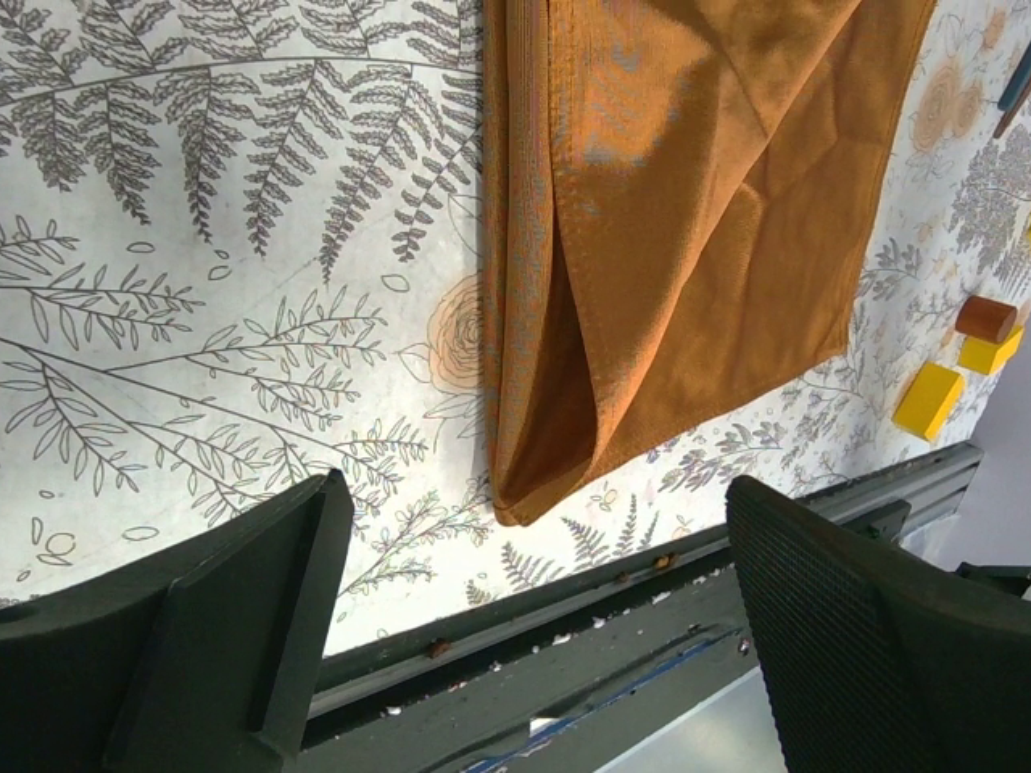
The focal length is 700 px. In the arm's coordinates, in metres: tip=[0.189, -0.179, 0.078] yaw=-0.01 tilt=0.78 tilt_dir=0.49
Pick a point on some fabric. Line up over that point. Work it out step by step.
Fabric: at (688, 119)
Going straight down, the gripper lands at: (373, 365)
Error right in the image ≈ 0.105 m
Error up in the image ≈ 0.058 m
Image right, in the arm's axes = (cos(yaw), sin(yaw)) = (cos(-0.01), sin(-0.01)) = (1.000, -0.010)
Image up, in the arm's axes = (-sin(yaw), cos(yaw)) = (0.010, 1.000)
Move = error right * image right + error up * image up = 0.105 * (1.000, -0.010) + 0.058 * (0.010, 1.000) = (0.106, 0.057) m
Goal = tip + move = (0.189, -0.179) + (0.106, 0.057) = (0.295, -0.122) m
Distance to move = sqrt(0.106^2 + 0.057^2) = 0.120 m
Lined up before moving (within 0.02 m)? 0.120 >= 0.02, so no
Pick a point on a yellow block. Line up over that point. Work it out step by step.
Yellow block: at (935, 390)
Going straight down, the gripper lands at: (373, 365)
Error right in the image ≈ 0.416 m
Error up in the image ≈ -0.154 m
Image right, in the arm's axes = (cos(yaw), sin(yaw)) = (cos(-0.01), sin(-0.01)) = (1.000, -0.010)
Image up, in the arm's axes = (-sin(yaw), cos(yaw)) = (0.010, 1.000)
Move = error right * image right + error up * image up = 0.416 * (1.000, -0.010) + (-0.154) * (0.010, 1.000) = (0.414, -0.158) m
Goal = tip + move = (0.189, -0.179) + (0.414, -0.158) = (0.603, -0.337) m
Distance to move = sqrt(0.414^2 + (-0.158)^2) = 0.443 m
Lined up before moving (within 0.02 m)? 0.443 >= 0.02, so no
